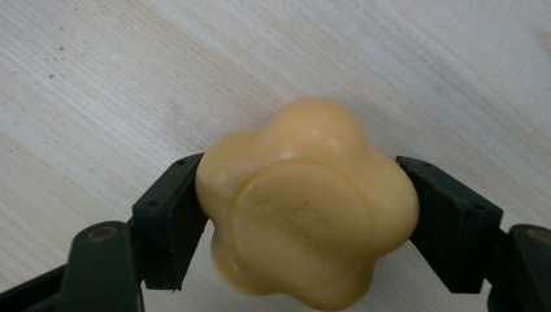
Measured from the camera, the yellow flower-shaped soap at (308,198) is 6.6 cm away.
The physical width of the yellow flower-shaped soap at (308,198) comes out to 5.2 cm.
